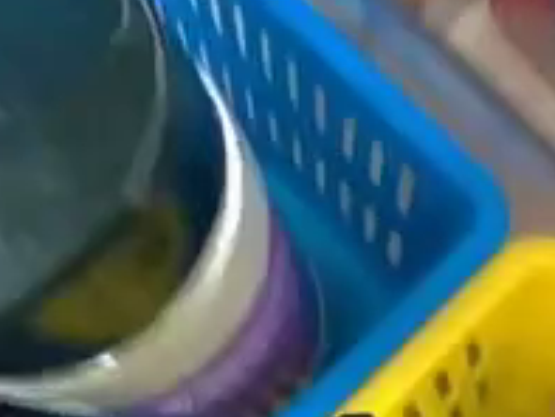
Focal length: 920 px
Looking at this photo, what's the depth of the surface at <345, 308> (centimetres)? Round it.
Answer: 19 cm
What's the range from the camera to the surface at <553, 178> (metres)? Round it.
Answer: 0.19 m
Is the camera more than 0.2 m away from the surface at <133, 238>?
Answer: nope
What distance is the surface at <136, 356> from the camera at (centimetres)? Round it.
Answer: 10 cm
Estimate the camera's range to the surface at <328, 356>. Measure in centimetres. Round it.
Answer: 18 cm
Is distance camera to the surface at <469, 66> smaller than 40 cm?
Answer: yep
